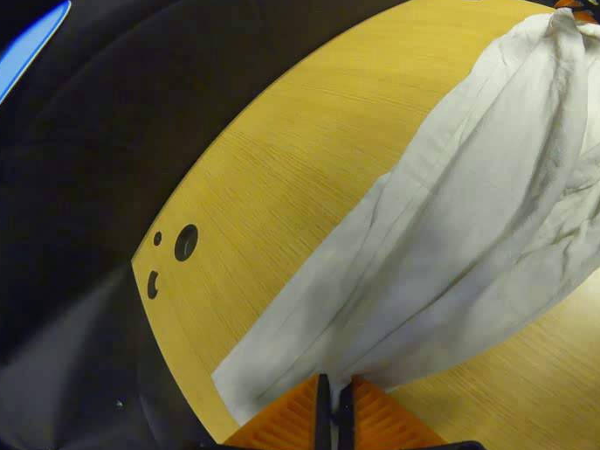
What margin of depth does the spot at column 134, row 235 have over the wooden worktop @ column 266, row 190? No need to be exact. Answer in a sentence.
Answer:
That's about 11 cm.
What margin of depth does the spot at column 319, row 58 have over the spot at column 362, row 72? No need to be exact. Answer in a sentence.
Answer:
That's about 8 cm.
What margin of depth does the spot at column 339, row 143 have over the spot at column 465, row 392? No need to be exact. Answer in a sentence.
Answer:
That's about 19 cm.
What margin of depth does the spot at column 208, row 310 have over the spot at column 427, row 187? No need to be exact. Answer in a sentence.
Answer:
That's about 11 cm.
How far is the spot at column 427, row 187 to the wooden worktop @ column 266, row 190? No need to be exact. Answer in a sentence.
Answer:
It's about 20 cm.
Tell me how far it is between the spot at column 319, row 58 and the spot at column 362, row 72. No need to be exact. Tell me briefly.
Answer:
Looks like 13 cm.
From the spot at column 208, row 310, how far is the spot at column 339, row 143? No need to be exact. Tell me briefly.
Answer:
Around 27 cm.
